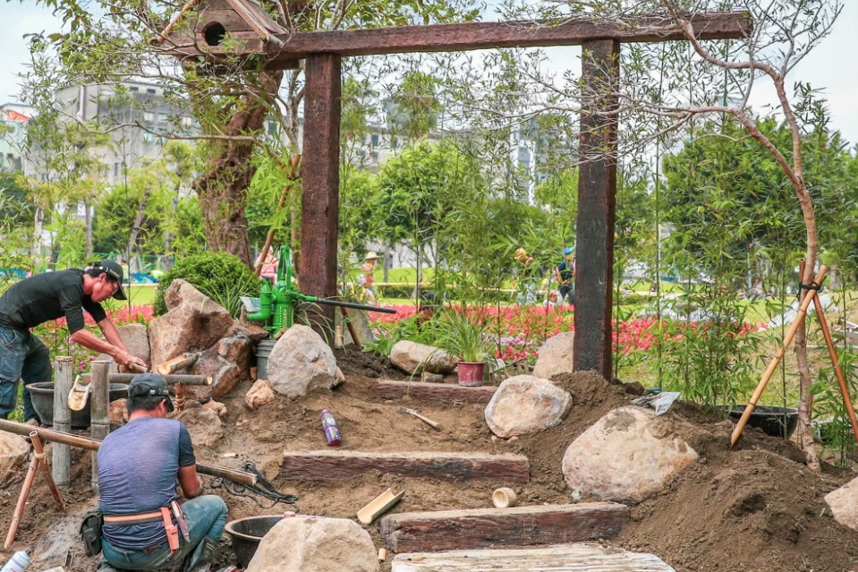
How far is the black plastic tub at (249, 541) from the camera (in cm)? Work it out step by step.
Edges: (277, 514), (239, 567)
Actual span: about 35.2 cm
Span in the image = sqrt((277 - 239)^2 + (567 - 514)^2) = 65 px
Focal length: about 960 px
Depth = focal length * actual span / span in the image = 960 * 35.2 / 65 = 519.9 cm
